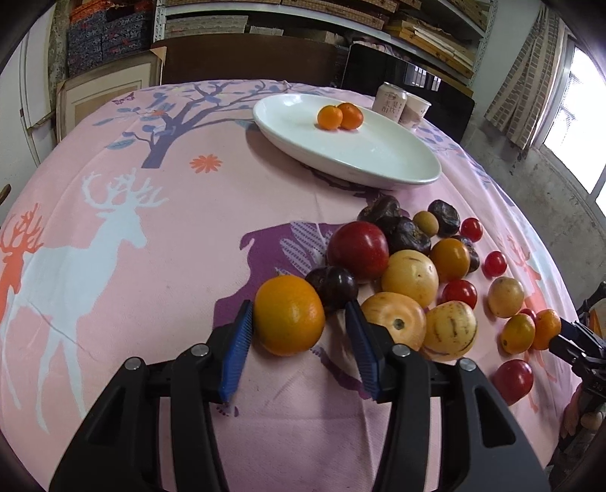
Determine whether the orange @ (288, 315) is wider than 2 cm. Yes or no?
yes
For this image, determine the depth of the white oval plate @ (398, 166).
Maybe 27.6 cm.
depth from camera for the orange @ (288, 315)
10.2 cm, roughly.
